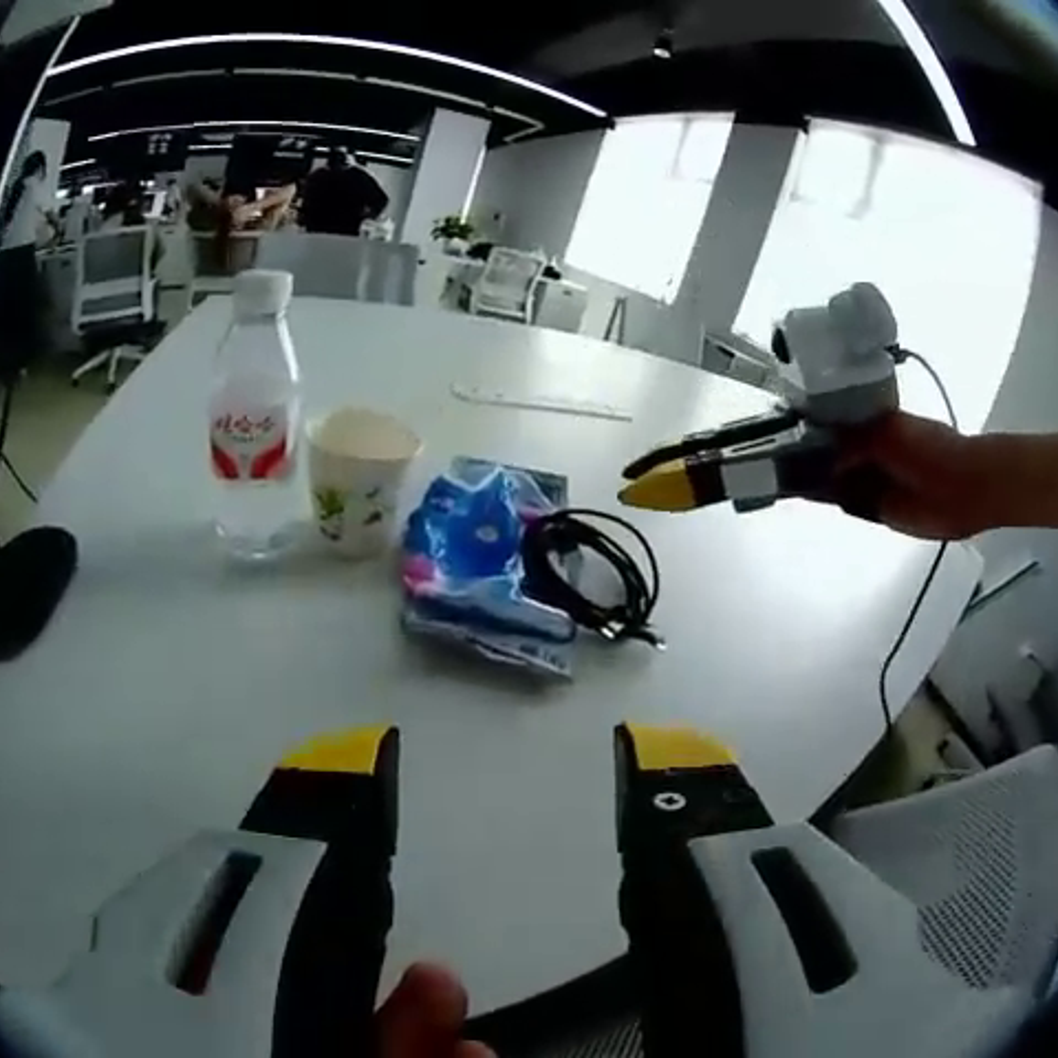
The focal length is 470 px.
What's the depth to the round white table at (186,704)?
Options: 18 centimeters | 26 centimeters
18 centimeters
Whats the length of the paper cup
Options: 1 centimeter | 2 centimeters | 9 centimeters | 5 centimeters
9 centimeters
What's the depth of the blue tissue pack in this frame?
Options: 30 centimeters | 21 centimeters | 43 centimeters
30 centimeters
